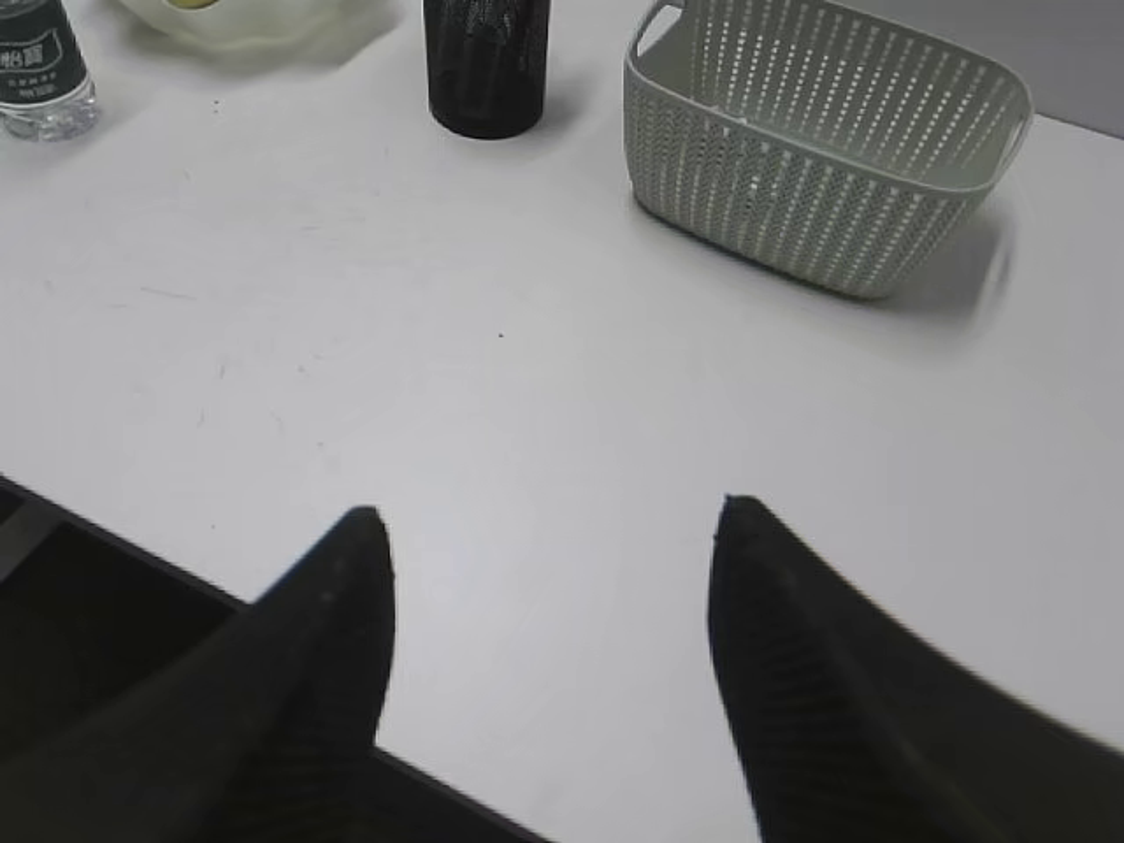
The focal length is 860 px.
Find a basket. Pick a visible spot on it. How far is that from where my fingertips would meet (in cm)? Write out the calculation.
Where the fingertips would meet: at (557, 570), depth ≈ 12.1 cm
Basket: at (821, 183), depth ≈ 43.1 cm
Ahead = object depth - fingertip depth = 43.1 - 12.1 = 31.0 cm
Right of the fingertips ≈ 12.8 cm
Down from the fingertips ≈ -12.8 cm
Distance = √(ahead² + right² + down²) = √(31.0² + 12.8² + (-12.8)²) = 35.9 cm
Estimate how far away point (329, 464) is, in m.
0.398
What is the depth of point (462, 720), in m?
0.330
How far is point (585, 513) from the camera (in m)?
0.389
